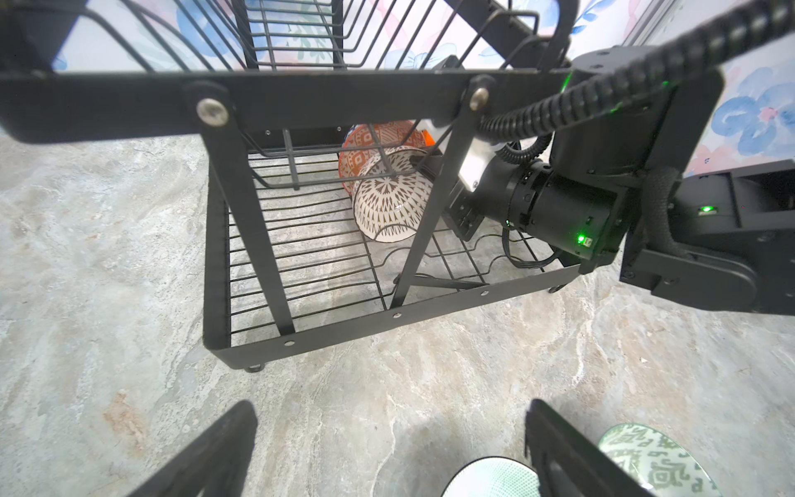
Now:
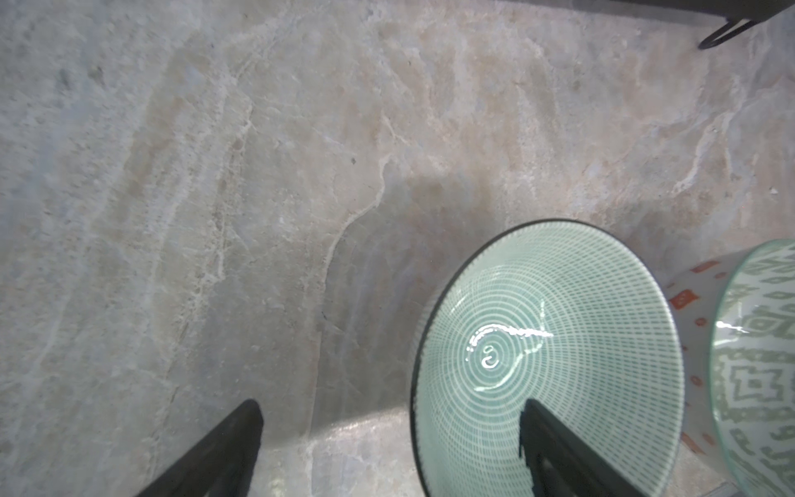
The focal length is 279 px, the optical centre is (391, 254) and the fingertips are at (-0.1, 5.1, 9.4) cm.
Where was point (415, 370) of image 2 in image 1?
out of view
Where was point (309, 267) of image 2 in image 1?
out of view
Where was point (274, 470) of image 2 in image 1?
out of view
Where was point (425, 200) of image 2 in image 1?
[419, 440]
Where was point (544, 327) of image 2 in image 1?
out of view
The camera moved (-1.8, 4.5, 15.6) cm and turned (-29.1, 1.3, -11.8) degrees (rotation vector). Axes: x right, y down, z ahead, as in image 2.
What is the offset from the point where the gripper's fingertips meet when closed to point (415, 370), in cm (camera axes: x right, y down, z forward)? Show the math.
In image 1: out of view, so can't triangulate
Depth by eye ≈ 8.4 cm
Right of the camera ≈ 0.7 cm
Down from the camera ≈ 3.3 cm
Offset = (right, down, depth) - fingertips = (0.7, 3.3, 8.4) - (-0.1, 5.1, 9.4) = (0.8, -1.8, -1.0) cm
Between the fingers? no
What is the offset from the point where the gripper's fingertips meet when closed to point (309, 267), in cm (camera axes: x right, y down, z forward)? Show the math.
In image 1: out of view, so can't triangulate
Depth by eye ≈ 13.4 cm
Right of the camera = (x - centre x) · depth / focal length = (309 - 391) · 13.4 / 279 = -3.9 cm
Down from the camera = (y - centre y) · depth / focal length = (267 - 254) · 13.4 / 279 = 0.6 cm
Offset = (right, down, depth) - fingertips = (-3.9, 0.6, 13.4) - (-0.1, 5.1, 9.4) = (-3.8, -4.5, 4.0) cm
Between the fingers? no
